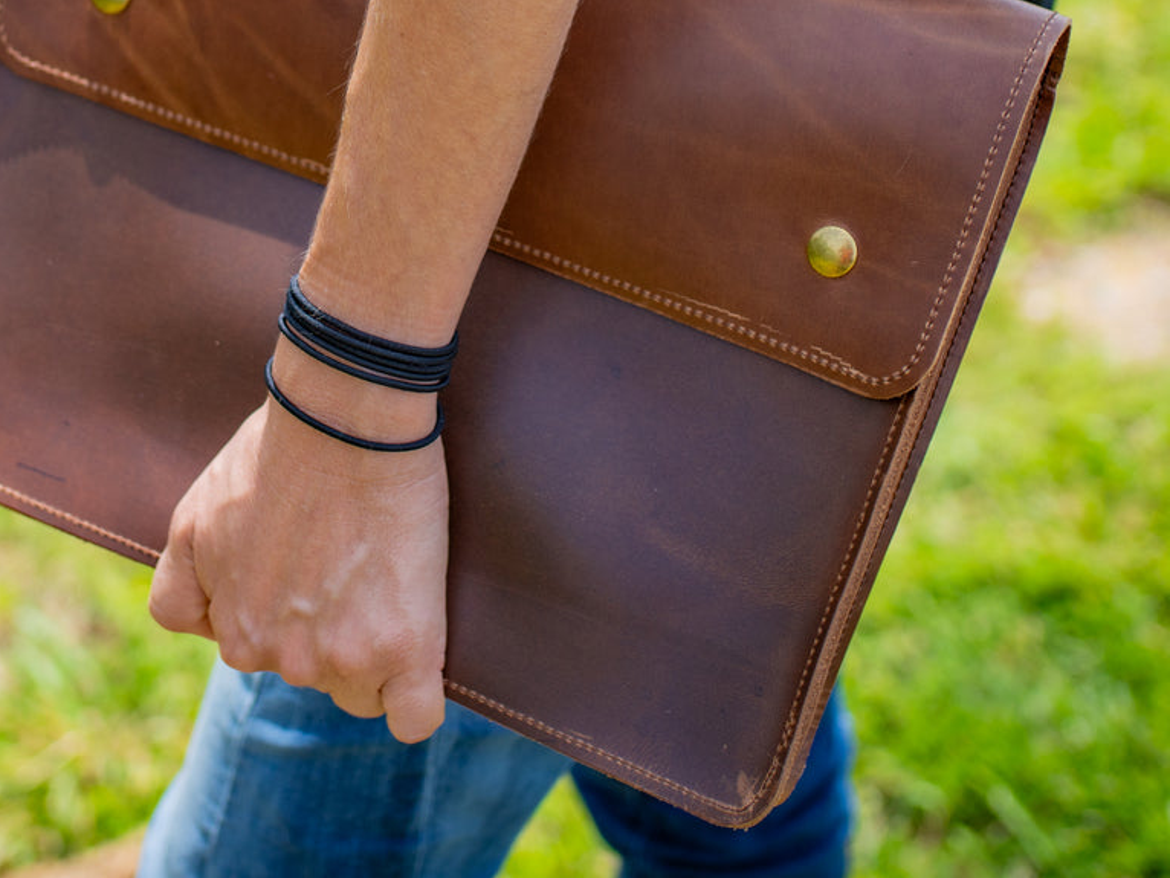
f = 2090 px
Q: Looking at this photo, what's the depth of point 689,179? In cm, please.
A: It's 73.4 centimetres away.
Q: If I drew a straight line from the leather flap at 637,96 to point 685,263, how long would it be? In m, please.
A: My estimate is 0.061 metres.
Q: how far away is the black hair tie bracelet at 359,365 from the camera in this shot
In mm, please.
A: 668 millimetres.
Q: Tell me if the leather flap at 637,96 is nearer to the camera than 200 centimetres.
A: yes
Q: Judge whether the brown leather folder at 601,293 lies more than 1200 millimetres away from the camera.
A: no
